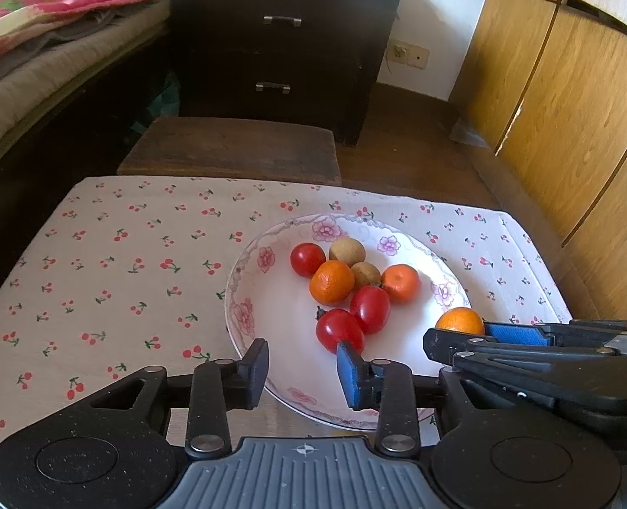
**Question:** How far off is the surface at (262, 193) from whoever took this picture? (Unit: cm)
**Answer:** 34.0 centimeters

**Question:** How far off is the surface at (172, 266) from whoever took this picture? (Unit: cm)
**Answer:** 25.7 centimeters

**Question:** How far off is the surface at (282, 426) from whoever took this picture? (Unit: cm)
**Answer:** 18.5 centimeters

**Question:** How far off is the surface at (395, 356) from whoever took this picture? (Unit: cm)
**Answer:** 22.8 centimeters

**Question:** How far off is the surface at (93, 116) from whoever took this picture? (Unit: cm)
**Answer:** 39.5 centimeters

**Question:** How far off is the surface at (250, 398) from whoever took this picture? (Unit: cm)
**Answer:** 10.0 centimeters

